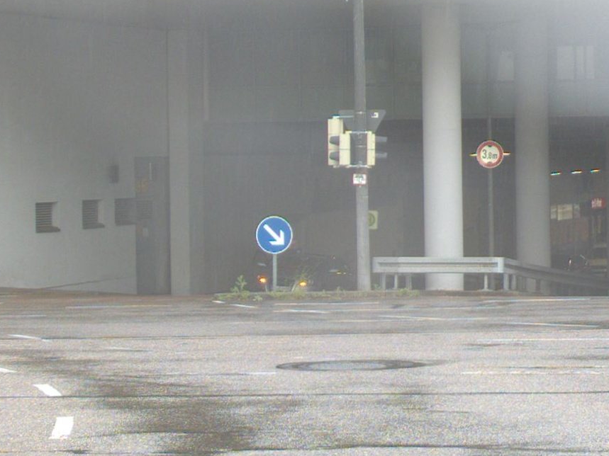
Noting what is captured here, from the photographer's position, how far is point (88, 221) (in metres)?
54.8

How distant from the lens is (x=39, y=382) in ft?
61.7

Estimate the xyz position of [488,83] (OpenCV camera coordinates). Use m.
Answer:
(4.45, -3.47, 58.67)

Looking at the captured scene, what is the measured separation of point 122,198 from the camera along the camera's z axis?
186 ft

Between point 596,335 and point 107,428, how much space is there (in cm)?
974

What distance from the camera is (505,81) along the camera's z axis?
192ft

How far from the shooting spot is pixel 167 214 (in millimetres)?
59183

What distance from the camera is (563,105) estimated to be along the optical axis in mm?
57351

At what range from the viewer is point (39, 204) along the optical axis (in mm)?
52448

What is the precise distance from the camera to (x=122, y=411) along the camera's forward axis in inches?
629

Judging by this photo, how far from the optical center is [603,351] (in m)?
21.1

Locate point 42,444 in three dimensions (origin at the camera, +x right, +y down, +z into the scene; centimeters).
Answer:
(-148, 121, 1381)

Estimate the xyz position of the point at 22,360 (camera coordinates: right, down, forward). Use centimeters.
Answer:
(-248, 115, 2150)
